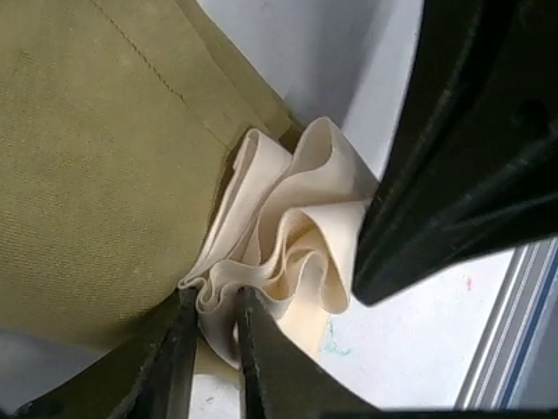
Measure how far the spot at x=353, y=215 and the spot at x=416, y=99 are from each other. [cm]
Answer: It's about 3.9 cm.
Could you estimate how far the spot at x=353, y=215 is from the camera (cm)?
Answer: Around 15.7 cm.
how far the spot at x=120, y=229 from the spot at x=395, y=157
[cm]
Answer: Close to 7.1 cm.
Estimate the camera's range to the spot at x=218, y=400. [cm]
Answer: 7.6 cm, roughly.
Where along the depth axis is the spot at x=416, y=99, counting from the camera (cm)?
Answer: That's 13.1 cm.
